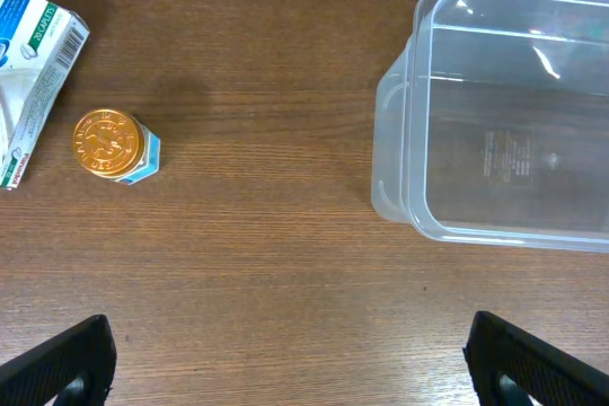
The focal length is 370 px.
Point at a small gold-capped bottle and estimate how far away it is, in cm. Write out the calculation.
Location: (111, 147)
Endpoints: (106, 179), (127, 114)
Apparent span = sqrt((127 - 106)^2 + (179 - 114)^2) = 68 px
Physical span: about 4.0 cm
Distance = focal length * physical span / apparent span = 370 * 4.0 / 68 = 21.8 cm
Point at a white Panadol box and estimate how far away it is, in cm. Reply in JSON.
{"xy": [0, 96], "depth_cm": 22.5}
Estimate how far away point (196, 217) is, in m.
0.266
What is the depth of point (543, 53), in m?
0.248
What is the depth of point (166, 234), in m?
0.264
